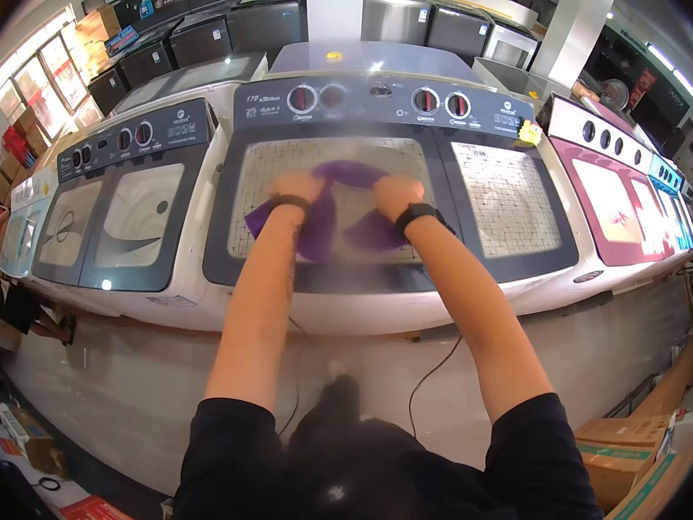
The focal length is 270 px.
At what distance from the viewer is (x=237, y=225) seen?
492 mm

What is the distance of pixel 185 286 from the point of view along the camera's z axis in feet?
1.756

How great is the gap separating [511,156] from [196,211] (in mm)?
820

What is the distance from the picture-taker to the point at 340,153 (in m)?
0.559

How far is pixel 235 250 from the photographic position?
0.475 meters

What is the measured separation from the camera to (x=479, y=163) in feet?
1.841

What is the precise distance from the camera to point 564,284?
59.2 centimetres

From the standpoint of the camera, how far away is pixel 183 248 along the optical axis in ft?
1.677

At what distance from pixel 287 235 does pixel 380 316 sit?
3.187 feet

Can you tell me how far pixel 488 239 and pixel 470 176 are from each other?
16.2 centimetres

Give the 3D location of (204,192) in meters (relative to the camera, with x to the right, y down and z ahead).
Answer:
(-0.353, -0.166, 0.580)

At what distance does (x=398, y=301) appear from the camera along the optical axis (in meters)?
1.203

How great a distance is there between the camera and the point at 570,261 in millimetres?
498

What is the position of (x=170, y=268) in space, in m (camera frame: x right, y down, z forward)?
(-0.363, 0.018, 0.461)

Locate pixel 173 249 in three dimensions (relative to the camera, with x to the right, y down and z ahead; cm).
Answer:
(-36.6, -2.0, 47.6)
